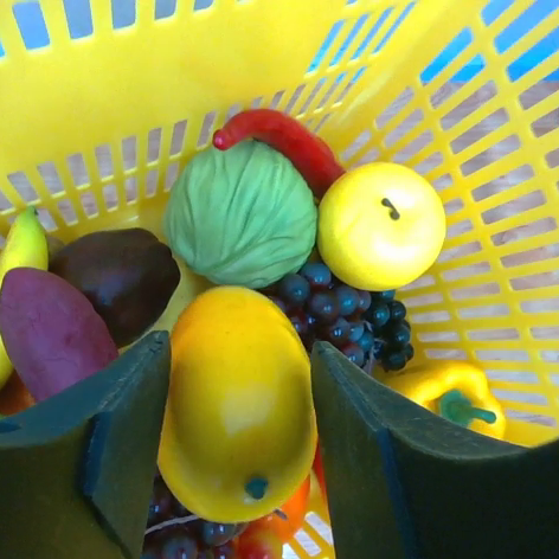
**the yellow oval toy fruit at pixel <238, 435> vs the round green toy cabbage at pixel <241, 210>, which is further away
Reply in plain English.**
Of the two, the yellow oval toy fruit at pixel <238, 435> and the round green toy cabbage at pixel <241, 210>, the farther is the round green toy cabbage.

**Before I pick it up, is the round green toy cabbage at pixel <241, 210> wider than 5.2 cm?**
yes

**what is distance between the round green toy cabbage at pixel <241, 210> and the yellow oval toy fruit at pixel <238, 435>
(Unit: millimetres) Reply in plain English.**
The 3D distance between the round green toy cabbage at pixel <241, 210> and the yellow oval toy fruit at pixel <238, 435> comes to 163 mm.

